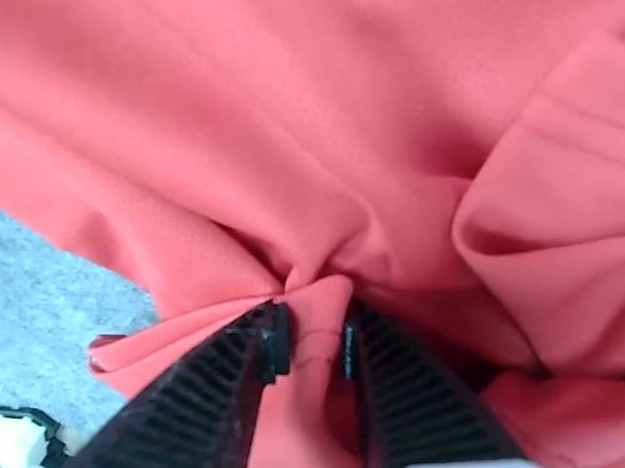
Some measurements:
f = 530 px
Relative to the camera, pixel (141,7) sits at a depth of 11.1 centimeters.
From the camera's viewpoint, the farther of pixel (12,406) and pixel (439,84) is pixel (12,406).
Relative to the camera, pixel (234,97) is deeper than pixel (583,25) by 2.3 centimeters.
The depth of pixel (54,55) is 11.6 centimeters.
